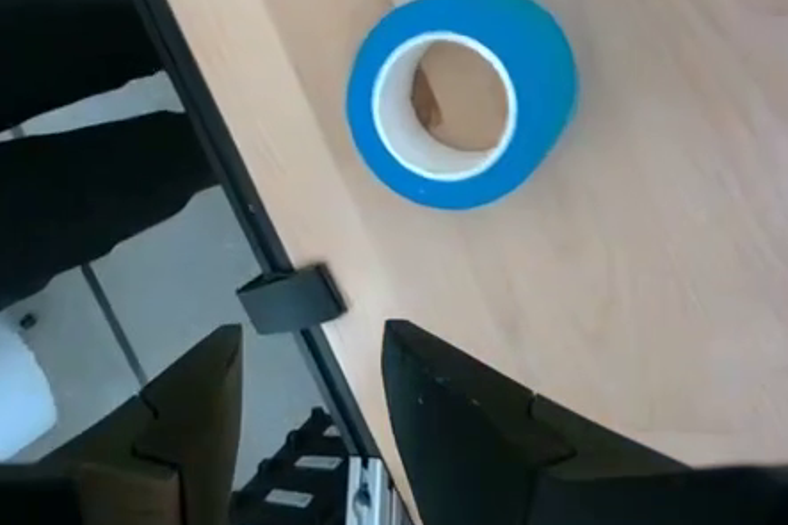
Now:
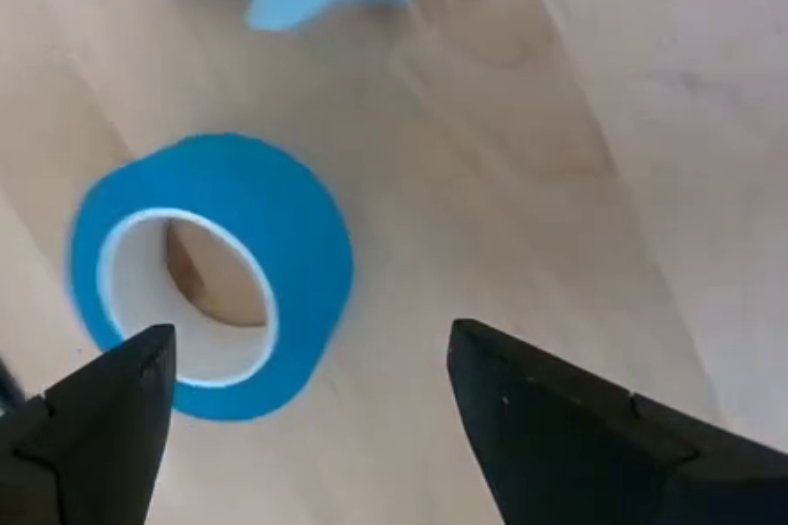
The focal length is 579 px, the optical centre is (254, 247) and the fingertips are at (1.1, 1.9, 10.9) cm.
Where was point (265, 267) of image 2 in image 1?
[514, 81]
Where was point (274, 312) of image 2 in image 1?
[514, 115]
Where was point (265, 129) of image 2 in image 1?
out of view
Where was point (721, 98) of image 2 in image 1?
out of view
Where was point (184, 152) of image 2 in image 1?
out of view
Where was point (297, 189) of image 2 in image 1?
[543, 32]
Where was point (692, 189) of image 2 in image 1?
out of view
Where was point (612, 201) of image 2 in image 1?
out of view
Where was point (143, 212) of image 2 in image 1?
[422, 36]
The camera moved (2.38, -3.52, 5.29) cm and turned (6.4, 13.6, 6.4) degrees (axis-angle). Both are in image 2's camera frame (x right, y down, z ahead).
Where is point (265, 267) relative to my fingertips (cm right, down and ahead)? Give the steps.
Match in image 1: (514, 81)
Lens distortion: small
Corrected for the turn = (514, 81) rotated by (-6.4, -13.6, -6.4) degrees = (344, 140)
Shift in y = 140 - 267 = -127 px
Pixels from centre = 140 - 247 = -107 px
Depth = (focal length * move down - pixels from centre * move ahead) / shift = (579 * (-3.52) - (-107) * 5.29) / (-127) = (-2038.08 - (-566.03)) / (-127) = -1472.05 / (-127) = 11.6 cm
Right of the camera = (x - centre x) * depth / focal length = (265 - 254) * 11.6 / 579 = 0.2 cm
Down from the camera = (y - centre y) * depth / focal length = (267 - 247) * 11.6 / 579 = 0.4 cm
From the fingertips = (right, down, depth) - fingertips = (0.2, 0.4, 11.6) - (1.1, 1.9, 10.9) = (-0.9, -1.5, 0.7) cm
Between the fingers? maybe
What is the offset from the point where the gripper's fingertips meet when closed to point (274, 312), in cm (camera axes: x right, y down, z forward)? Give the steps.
Match in image 1: (514, 115)
Lens distortion: small
Corrected for the turn = (514, 115) rotated by (-6.4, -13.6, -6.4) degrees = (348, 170)
Shift in y = 170 - 312 = -142 px
Pixels from centre = 170 - 247 = -77 px
Depth = (focal length * move down - pixels from centre * move ahead) / shift = (579 * (-3.52) - (-77) * 5.29) / (-142) = (-2038.08 - (-407.33)) / (-142) = -1630.75 / (-142) = 11.5 cm
Right of the camera = (x - centre x) * depth / focal length = (274 - 254) * 11.5 / 579 = 0.4 cm
Down from the camera = (y - centre y) * depth / focal length = (312 - 247) * 11.5 / 579 = 1.3 cm
From the fingertips = (right, down, depth) - fingertips = (0.4, 1.3, 11.5) - (1.1, 1.9, 10.9) = (-0.7, -0.6, 0.6) cm
Between the fingers? maybe
